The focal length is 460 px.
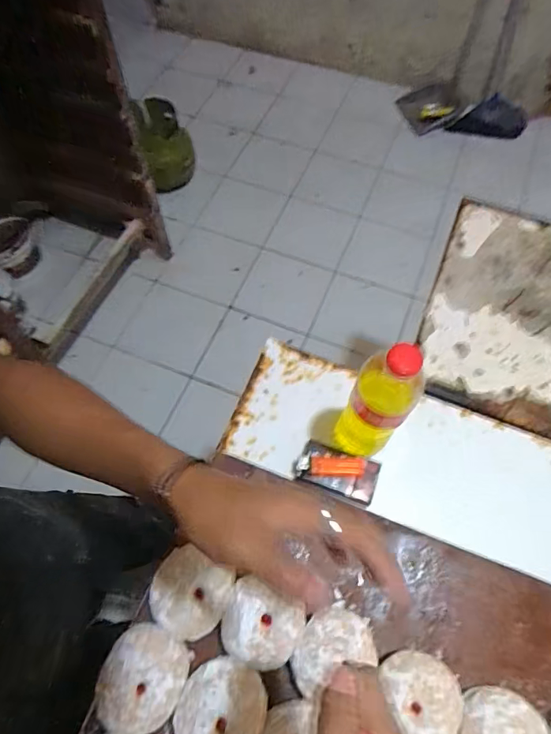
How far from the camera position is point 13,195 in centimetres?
155.0

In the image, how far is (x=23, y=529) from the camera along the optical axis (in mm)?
514

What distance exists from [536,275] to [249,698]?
71.1 cm

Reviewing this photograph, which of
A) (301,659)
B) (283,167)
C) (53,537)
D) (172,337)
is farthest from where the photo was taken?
(283,167)

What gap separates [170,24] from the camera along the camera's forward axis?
2.335m

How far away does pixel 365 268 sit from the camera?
1661 millimetres

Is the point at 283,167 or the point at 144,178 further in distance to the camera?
the point at 283,167

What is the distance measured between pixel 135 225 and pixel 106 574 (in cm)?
122.5

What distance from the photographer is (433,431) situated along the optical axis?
60.5 centimetres

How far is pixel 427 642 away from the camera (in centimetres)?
49.1

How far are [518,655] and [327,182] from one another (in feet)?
5.752

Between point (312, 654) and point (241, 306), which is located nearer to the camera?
point (312, 654)

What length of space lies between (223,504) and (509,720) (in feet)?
1.296

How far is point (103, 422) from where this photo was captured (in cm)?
33.5

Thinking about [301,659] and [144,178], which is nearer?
[301,659]

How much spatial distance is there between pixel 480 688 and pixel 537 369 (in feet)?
1.367

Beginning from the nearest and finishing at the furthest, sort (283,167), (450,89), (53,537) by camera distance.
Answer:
(53,537), (283,167), (450,89)

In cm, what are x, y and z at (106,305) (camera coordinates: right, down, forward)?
(-60.2, -21.7, 162.1)

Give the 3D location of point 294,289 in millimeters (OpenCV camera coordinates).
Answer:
(68, -274, 1605)

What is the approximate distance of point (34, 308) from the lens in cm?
166.1

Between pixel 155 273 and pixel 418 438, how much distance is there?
1.299 meters

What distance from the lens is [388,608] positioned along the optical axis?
0.506 m

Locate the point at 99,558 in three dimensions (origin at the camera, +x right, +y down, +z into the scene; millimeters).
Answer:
(-234, 255, 608)
